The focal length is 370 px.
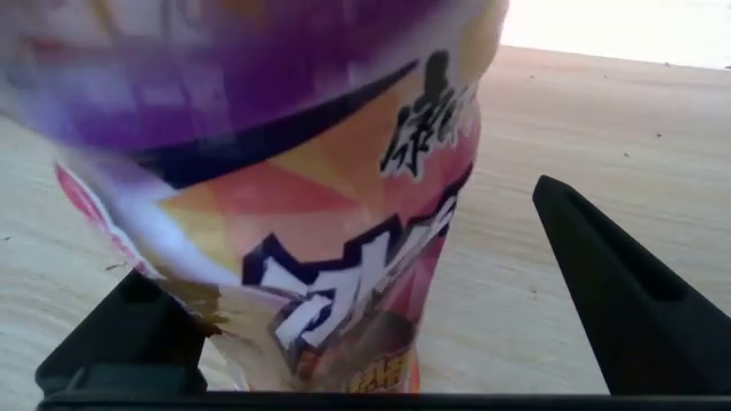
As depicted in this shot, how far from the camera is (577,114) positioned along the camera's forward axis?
1.029ft

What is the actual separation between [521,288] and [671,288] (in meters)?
0.126

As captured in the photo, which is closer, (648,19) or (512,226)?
(512,226)

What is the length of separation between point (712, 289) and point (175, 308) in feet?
0.842

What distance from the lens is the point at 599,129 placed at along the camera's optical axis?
11.75 inches

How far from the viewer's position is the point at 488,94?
1.112 feet

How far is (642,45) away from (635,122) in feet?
0.407

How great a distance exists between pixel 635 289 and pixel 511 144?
0.743 ft

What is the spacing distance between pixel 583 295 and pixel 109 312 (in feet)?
0.354

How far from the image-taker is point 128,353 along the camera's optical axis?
0.065m

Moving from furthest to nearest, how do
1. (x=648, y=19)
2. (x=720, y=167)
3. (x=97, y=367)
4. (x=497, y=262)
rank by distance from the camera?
(x=648, y=19)
(x=720, y=167)
(x=497, y=262)
(x=97, y=367)

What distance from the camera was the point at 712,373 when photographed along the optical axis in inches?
2.41

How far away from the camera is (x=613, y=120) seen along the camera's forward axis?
1.006ft

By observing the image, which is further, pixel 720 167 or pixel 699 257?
pixel 720 167

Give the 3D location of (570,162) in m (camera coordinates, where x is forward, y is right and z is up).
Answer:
(0.271, 0.151, 0.030)

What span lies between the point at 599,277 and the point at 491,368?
101 millimetres

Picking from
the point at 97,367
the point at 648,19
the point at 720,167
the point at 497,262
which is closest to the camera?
the point at 97,367

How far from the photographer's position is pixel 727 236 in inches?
8.72

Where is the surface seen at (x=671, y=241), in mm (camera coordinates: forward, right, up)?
(220, 184, -22)

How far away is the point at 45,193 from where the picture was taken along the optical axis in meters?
0.254

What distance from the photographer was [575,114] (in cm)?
31.4

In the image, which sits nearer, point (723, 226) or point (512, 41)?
point (723, 226)

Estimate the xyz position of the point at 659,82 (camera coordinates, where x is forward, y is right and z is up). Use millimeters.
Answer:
(348, 280, 114)
